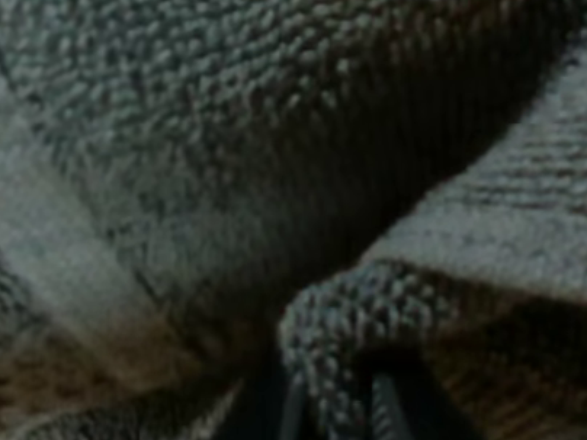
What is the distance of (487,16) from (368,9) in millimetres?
15

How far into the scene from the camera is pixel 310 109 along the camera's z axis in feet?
0.365

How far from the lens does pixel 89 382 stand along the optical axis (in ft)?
0.442

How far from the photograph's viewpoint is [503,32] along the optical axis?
0.360 feet

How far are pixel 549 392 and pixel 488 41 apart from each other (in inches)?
1.84

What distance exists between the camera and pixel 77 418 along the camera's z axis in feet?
0.460

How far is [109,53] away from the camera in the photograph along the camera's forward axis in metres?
0.111

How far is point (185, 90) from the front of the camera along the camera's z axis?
11.2 centimetres

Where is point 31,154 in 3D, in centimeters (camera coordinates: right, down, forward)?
(-3.4, -0.9, 11.5)

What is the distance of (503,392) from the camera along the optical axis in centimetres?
11.7

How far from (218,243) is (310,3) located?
0.035 meters

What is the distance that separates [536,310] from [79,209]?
62 mm

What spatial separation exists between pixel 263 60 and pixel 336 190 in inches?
0.83

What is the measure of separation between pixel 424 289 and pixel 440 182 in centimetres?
1.9

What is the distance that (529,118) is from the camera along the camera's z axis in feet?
0.370

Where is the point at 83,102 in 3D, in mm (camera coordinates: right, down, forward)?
(-27, -15, 113)

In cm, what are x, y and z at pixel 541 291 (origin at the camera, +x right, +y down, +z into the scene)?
(2.9, 0.8, 10.5)

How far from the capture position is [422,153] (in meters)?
0.117
